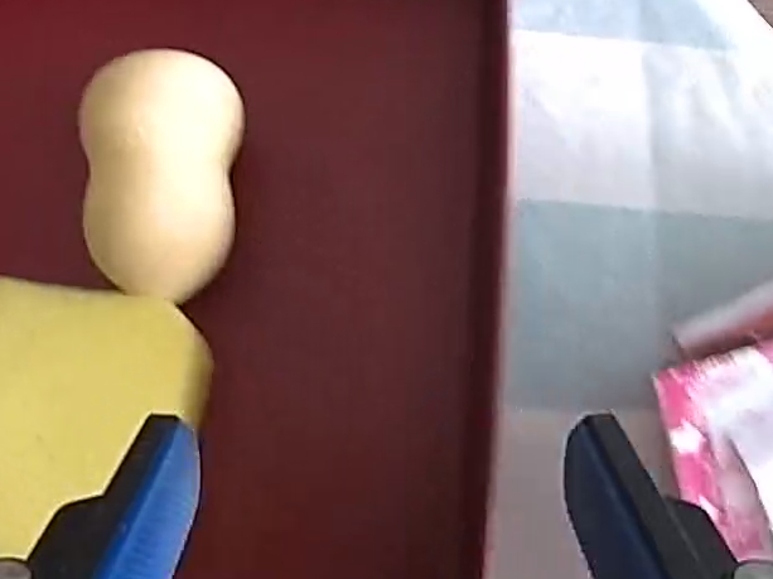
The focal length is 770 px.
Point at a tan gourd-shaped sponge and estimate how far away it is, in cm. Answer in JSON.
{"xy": [162, 114], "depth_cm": 16.4}
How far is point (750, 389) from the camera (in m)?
0.128
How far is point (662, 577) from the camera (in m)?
0.077
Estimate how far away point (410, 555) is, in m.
0.162
